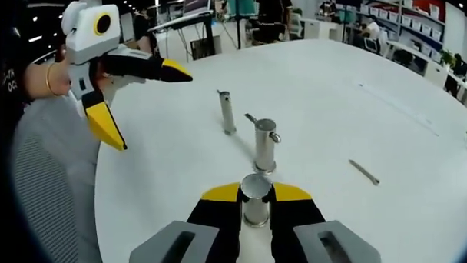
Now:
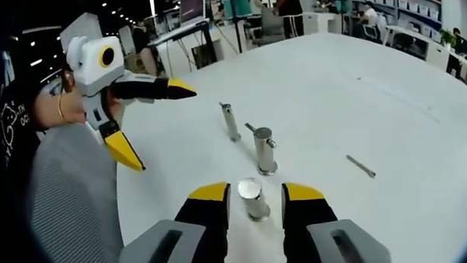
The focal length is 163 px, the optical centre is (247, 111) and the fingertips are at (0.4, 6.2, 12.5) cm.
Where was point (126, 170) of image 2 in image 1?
[107, 150]
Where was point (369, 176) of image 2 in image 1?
[372, 183]
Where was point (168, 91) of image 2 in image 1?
[162, 71]
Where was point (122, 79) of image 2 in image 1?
[115, 52]
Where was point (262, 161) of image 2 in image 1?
[261, 157]
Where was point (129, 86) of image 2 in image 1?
[121, 61]
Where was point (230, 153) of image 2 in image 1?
[223, 146]
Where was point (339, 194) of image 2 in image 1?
[341, 200]
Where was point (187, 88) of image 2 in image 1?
[182, 70]
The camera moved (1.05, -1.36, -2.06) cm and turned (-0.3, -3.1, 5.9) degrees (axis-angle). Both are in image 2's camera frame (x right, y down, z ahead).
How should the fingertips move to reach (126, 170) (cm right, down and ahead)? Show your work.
Same point in image 1: (107, 150)
Lens distortion: too large to triangulate
Estimated depth ≈ 22.5 cm
Right of the camera ≈ -22.5 cm
Down from the camera ≈ 10.8 cm
From the fingertips = (right, down, depth) - fingertips = (-22.5, 10.8, 22.5) - (0.4, 6.2, 12.5) = (-22.9, 4.6, 10.0) cm
Between the fingers? no
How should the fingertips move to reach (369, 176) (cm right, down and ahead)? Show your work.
Same point in image 1: (372, 183)
Lens distortion: too large to triangulate
Estimated depth ≈ 15.3 cm
Right of the camera ≈ 15.5 cm
Down from the camera ≈ 8.3 cm
From the fingertips = (right, down, depth) - fingertips = (15.5, 8.3, 15.3) - (0.4, 6.2, 12.5) = (15.1, 2.1, 2.8) cm
Between the fingers? no
